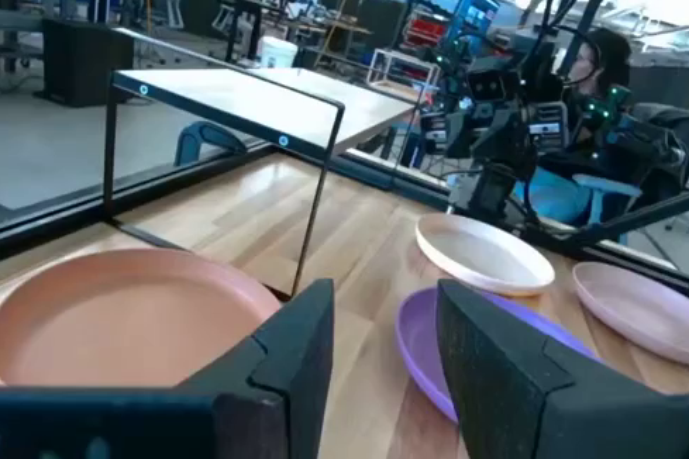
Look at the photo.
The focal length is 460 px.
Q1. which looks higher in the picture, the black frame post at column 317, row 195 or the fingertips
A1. the black frame post at column 317, row 195

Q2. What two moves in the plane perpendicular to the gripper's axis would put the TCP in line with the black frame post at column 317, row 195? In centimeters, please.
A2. left by 3.6 cm / down by 4.7 cm

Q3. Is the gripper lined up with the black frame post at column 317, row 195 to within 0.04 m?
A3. no

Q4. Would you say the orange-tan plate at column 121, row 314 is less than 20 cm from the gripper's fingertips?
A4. no

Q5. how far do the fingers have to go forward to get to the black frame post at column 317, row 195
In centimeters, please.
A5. 24.3 cm

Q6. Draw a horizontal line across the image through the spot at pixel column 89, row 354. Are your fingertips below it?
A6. no

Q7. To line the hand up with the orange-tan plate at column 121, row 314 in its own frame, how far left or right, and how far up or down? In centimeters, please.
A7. left by 17.8 cm / down by 12.3 cm

